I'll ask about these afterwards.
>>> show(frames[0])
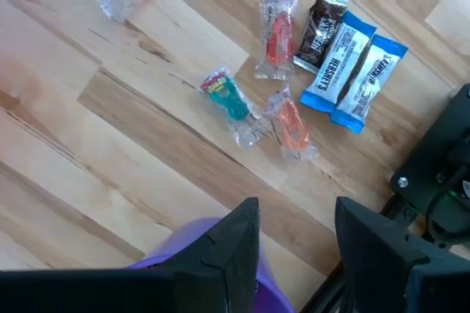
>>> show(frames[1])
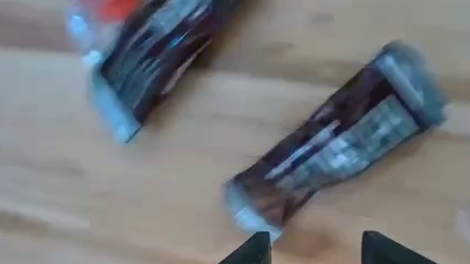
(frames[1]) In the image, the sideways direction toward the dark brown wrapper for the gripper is right.
